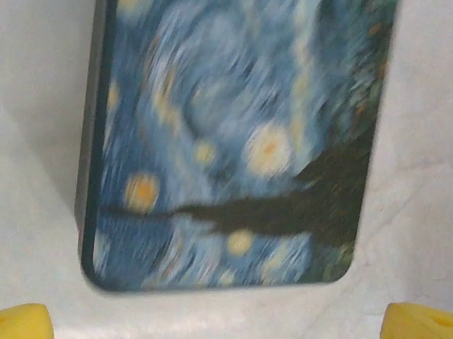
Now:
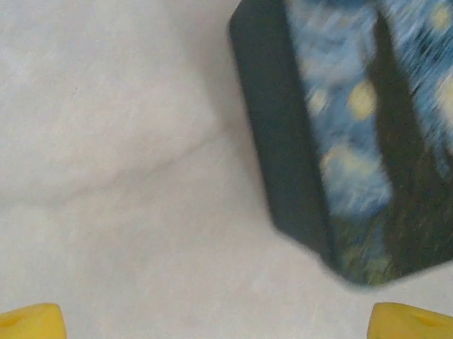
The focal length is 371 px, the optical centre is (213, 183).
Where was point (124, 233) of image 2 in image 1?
hidden
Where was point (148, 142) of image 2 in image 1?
hidden
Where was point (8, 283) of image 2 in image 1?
out of view
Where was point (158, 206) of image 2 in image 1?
hidden
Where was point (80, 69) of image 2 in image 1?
[51, 22]
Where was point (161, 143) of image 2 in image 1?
hidden
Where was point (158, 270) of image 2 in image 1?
hidden
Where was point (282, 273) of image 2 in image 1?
hidden
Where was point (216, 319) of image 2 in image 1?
hidden
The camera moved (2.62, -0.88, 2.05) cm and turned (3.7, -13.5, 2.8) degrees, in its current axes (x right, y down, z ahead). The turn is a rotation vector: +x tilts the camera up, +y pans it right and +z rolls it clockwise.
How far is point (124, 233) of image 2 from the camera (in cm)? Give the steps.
Match in image 1: hidden, so can't triangulate
Depth ≈ 18.8 cm
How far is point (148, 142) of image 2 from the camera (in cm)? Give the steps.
Match in image 1: hidden, so can't triangulate
Depth ≈ 18.6 cm
